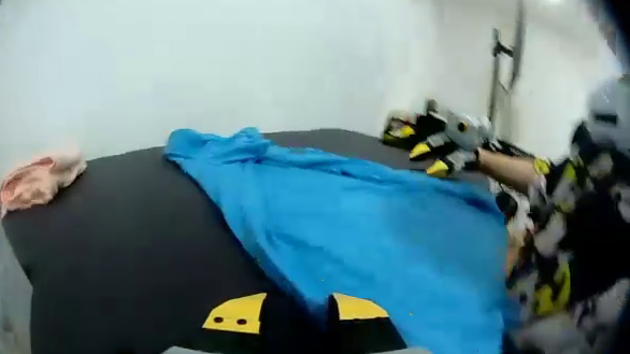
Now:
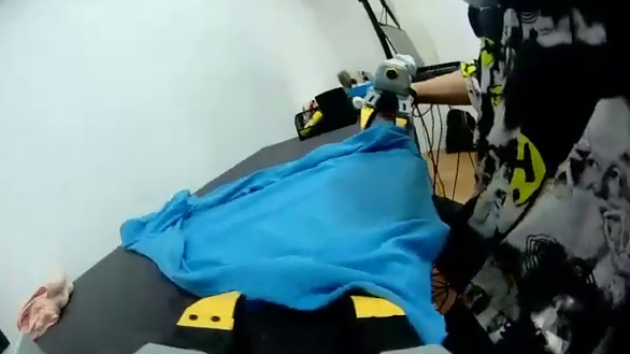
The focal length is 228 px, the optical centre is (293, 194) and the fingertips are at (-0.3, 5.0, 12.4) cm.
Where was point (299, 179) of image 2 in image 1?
[395, 191]
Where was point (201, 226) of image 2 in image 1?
[283, 185]
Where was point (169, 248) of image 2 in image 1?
[235, 188]
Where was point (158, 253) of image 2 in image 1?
[218, 187]
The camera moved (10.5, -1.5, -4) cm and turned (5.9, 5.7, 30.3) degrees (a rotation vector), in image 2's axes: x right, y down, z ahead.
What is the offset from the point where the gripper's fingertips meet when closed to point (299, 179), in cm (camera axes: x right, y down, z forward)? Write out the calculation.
Match in image 1: (395, 191)
Lens distortion: too large to triangulate
Estimated depth ≈ 34.9 cm
Right of the camera ≈ 0.8 cm
Down from the camera ≈ -2.4 cm
From the fingertips = (right, down, depth) − fingertips = (0.8, -2.4, 34.9) − (-0.3, 5.0, 12.4) = (1.1, -7.4, 22.5) cm
Is that point where the fingertips would close? no
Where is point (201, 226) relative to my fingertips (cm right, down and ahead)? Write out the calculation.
Match in image 1: (283, 185)
Lens distortion: too large to triangulate
Estimated depth ≈ 33.5 cm
Right of the camera ≈ -14.5 cm
Down from the camera ≈ 5.0 cm
From the fingertips = (right, down, depth) − fingertips = (-14.5, 5.0, 33.5) − (-0.3, 5.0, 12.4) = (-14.2, 0.0, 21.1) cm
Is that point where the fingertips would close? no
